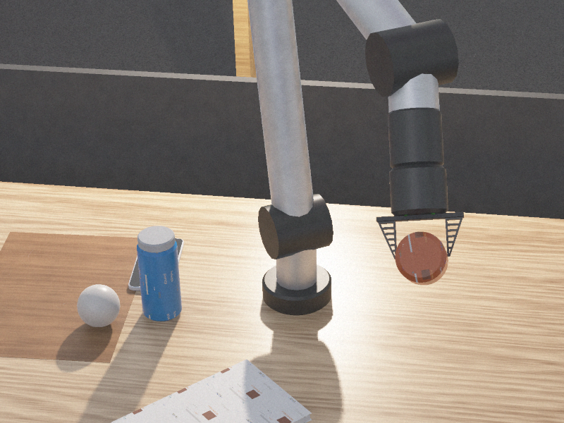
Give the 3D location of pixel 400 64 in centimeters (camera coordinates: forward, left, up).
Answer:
(186.5, -14.8, 18.4)

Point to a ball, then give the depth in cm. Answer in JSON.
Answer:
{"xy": [98, 305], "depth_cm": 229.0}

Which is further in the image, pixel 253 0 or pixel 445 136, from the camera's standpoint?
pixel 445 136

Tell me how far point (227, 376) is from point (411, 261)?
0.469 meters

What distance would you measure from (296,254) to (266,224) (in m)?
0.066

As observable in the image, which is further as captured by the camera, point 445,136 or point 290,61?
point 445,136

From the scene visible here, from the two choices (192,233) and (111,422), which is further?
(192,233)

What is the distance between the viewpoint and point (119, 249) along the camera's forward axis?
2521mm

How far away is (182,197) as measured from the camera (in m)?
2.661

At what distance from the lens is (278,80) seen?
2.203 meters

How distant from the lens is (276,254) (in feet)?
7.524

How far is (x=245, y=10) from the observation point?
3.881m

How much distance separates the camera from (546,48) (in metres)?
4.921

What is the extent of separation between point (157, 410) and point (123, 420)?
0.051 meters

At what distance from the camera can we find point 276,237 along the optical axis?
227.1 cm

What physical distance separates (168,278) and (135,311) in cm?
10.7

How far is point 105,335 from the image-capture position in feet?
7.587

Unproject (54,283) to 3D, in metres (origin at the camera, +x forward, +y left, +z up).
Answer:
(2.438, 0.371, -0.118)
